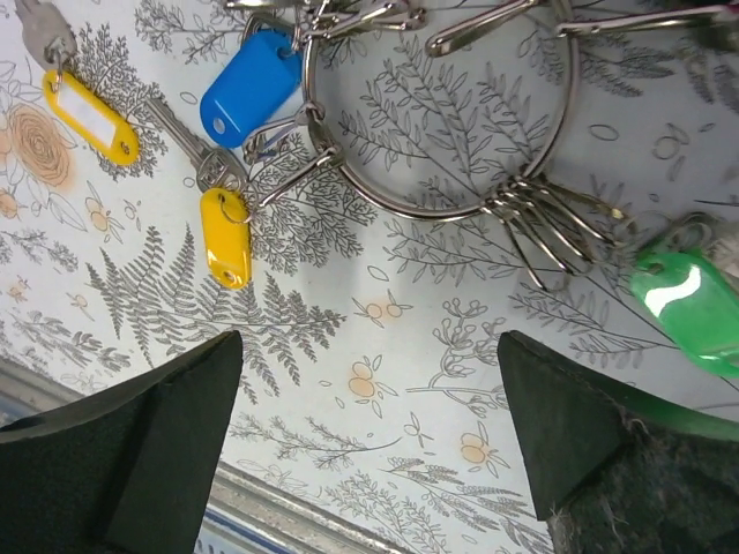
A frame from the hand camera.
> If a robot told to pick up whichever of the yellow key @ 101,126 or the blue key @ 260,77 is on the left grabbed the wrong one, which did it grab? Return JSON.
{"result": "the blue key"}
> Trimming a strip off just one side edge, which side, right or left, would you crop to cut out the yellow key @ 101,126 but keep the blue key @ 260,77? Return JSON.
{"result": "left"}
